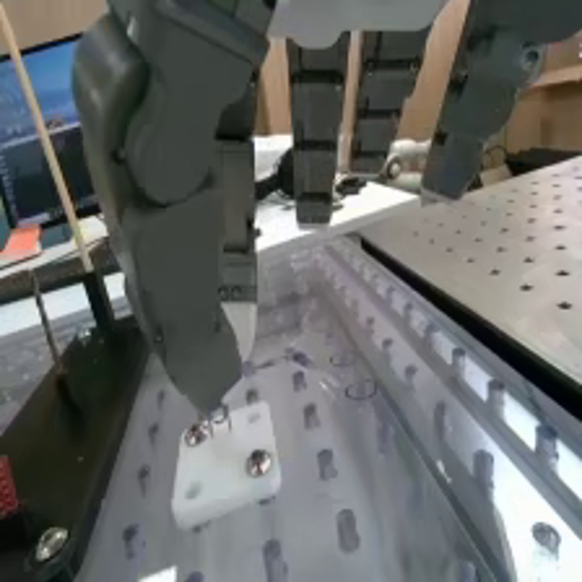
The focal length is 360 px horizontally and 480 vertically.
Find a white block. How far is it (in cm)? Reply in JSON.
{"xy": [227, 492], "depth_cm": 12.7}
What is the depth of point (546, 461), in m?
0.12
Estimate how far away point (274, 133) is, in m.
2.40
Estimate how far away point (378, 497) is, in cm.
12.3
